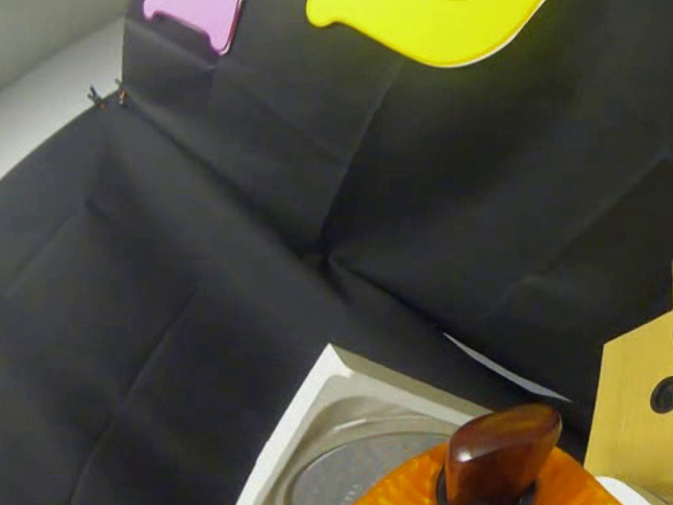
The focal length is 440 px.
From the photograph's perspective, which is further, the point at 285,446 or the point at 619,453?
the point at 619,453

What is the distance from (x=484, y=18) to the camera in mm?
429

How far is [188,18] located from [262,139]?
331 mm

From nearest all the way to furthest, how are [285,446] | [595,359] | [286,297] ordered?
[285,446], [595,359], [286,297]

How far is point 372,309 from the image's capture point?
30.38 inches

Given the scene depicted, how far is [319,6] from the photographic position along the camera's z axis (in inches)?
21.50

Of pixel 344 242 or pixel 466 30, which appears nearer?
pixel 466 30

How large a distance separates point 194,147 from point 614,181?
74.1 cm

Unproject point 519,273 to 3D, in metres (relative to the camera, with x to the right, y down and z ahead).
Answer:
(0.282, 0.037, 0.633)

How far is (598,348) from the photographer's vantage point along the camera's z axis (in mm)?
632

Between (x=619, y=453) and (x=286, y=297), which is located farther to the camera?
(x=286, y=297)

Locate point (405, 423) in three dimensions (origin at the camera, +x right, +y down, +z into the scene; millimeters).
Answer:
(40, 132, 274)

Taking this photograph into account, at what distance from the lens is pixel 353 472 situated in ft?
0.941

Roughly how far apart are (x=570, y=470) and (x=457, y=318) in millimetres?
673

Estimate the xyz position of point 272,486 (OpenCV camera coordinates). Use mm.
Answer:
(-63, 192, 280)

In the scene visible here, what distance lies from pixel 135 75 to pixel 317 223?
0.591 m

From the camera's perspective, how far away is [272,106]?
2.302 ft

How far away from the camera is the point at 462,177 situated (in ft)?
1.945

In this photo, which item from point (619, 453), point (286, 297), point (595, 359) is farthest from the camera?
point (286, 297)

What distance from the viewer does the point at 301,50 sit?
610 millimetres

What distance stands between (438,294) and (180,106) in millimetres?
664

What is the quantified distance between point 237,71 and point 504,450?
772 mm

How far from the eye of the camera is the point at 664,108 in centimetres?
36.7
